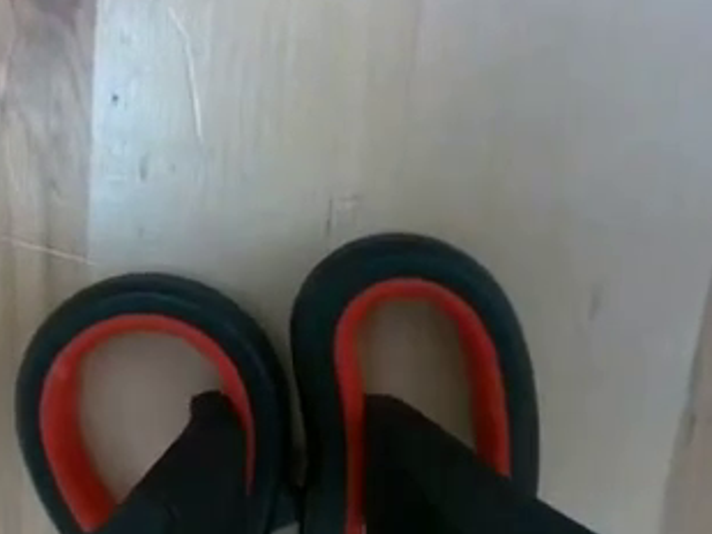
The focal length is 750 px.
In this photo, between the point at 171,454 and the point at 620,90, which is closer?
the point at 171,454

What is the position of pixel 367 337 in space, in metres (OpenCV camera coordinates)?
(0.001, 0.010, 0.103)

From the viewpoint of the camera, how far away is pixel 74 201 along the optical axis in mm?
99

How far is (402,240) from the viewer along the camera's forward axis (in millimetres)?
100

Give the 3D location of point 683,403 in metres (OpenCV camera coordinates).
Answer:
(0.043, 0.019, 0.109)

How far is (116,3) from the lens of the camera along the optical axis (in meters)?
0.096

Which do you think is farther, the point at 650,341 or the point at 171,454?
the point at 650,341

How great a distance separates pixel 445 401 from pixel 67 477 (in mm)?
54

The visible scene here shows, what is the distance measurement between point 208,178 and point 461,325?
3.9 cm

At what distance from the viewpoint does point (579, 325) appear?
0.106 meters

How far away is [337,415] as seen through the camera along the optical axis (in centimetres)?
9.8

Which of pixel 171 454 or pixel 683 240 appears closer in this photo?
pixel 171 454

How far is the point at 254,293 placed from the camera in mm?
103

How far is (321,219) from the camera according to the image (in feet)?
0.336

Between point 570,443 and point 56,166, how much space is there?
8.0 cm

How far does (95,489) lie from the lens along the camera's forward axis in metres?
0.103

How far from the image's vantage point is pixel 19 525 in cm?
10.7

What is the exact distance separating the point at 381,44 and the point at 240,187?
0.026 metres

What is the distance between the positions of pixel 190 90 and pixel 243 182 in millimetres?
14

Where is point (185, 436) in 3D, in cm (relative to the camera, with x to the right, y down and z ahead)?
(-2.1, 2.1, 8.9)
